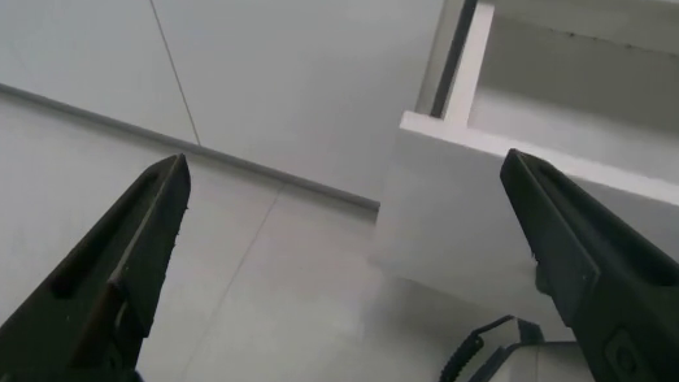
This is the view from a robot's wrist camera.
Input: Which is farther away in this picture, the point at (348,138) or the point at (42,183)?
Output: The point at (42,183), it's more distant.
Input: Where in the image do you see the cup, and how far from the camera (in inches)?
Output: The camera can't see the cup from here.
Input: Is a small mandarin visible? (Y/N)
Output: N
